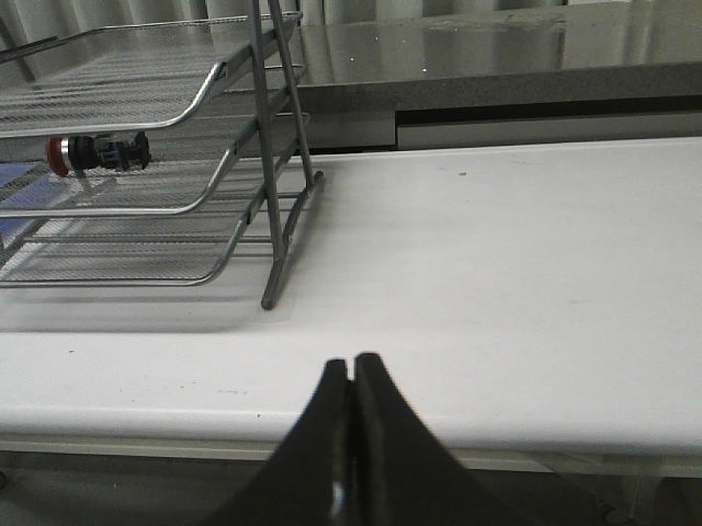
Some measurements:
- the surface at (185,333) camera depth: 42.9 centimeters.
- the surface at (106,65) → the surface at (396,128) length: 35.7 centimeters.
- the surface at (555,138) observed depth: 71.0 centimeters.
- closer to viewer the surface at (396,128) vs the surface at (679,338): The surface at (679,338).
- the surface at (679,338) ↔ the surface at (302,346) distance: 26.4 centimeters.
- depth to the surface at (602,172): 61.8 centimeters.
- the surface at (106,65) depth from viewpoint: 59.4 centimeters.
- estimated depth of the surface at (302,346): 40.3 centimeters.
